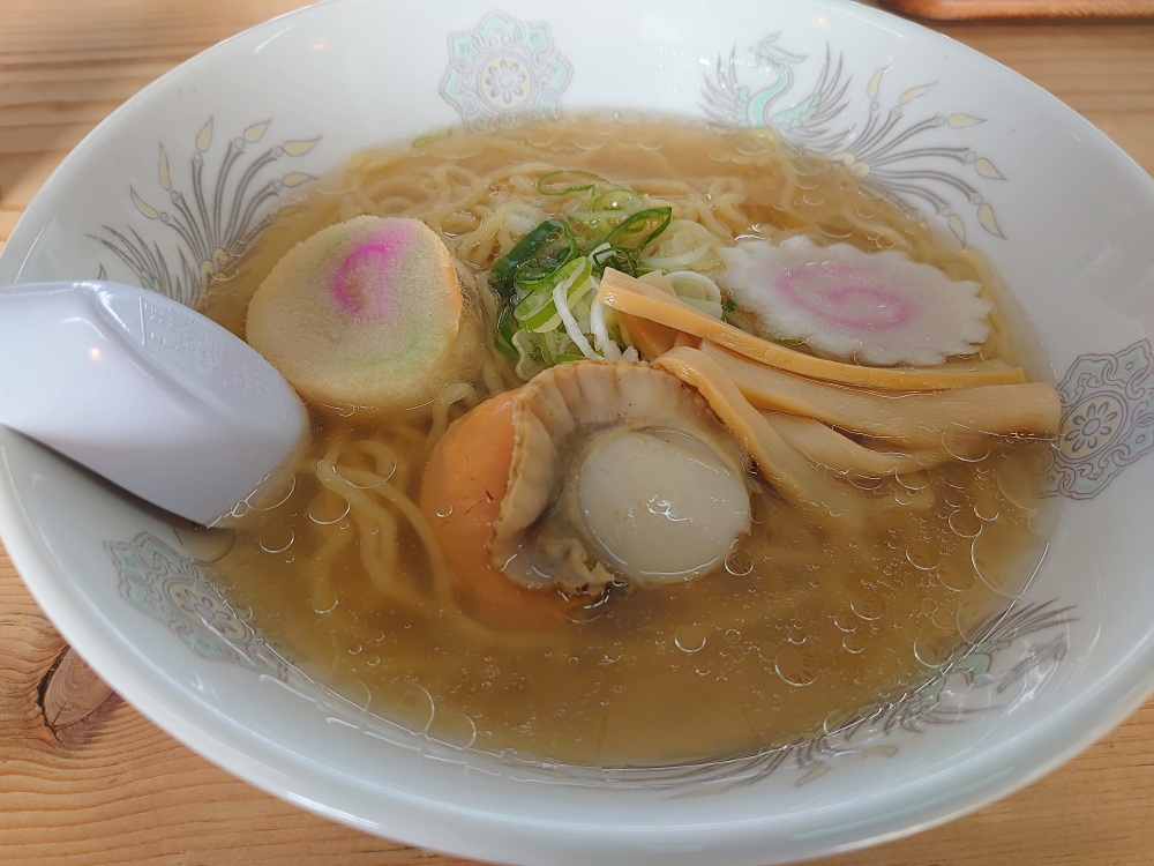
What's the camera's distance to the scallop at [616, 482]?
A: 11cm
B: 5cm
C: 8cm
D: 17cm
D

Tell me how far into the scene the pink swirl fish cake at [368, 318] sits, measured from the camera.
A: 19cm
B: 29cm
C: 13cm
A

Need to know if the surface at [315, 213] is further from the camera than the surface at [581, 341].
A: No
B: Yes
B

